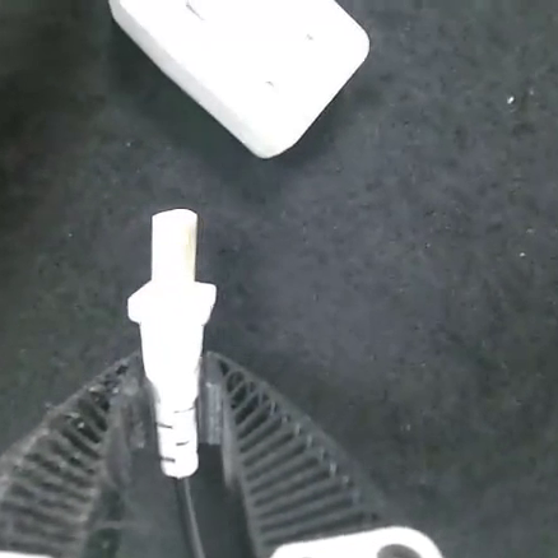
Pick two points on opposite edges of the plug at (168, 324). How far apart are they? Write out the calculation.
Physical span ≈ 4.4 cm
Edge pixels: (157, 424), (182, 209)
Span in the image = sqrt((182 - 157)^2 + (424 - 209)^2) = 216 px
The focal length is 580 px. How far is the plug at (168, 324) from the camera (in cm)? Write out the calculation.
Depth = focal length * physical span / span in the image = 580 * 4.4 / 216 = 11.8 cm
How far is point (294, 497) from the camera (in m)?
0.088
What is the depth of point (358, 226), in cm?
13.7
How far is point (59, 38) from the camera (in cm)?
12.7
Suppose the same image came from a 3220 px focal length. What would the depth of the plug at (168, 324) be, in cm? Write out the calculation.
Depth = focal length * physical span / span in the image = 3220 * 4.4 / 216 = 65.6 cm
